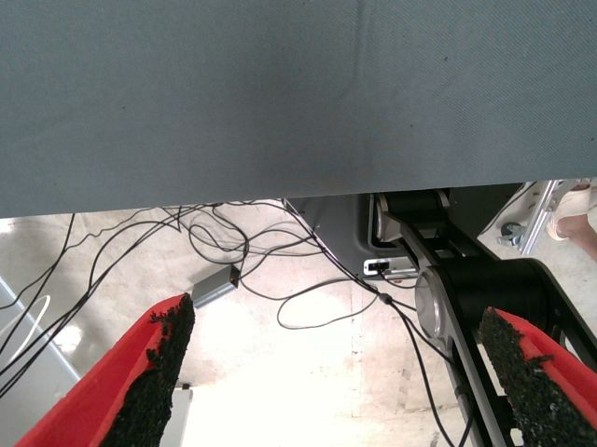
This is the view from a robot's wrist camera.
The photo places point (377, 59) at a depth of 184 millimetres.
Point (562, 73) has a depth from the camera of 193 millimetres.
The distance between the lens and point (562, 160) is 224 millimetres.
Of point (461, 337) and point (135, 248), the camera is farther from point (135, 248).
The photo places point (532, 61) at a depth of 189 millimetres.
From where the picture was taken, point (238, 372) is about 1853 millimetres away.
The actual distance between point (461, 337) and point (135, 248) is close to 1212 millimetres.
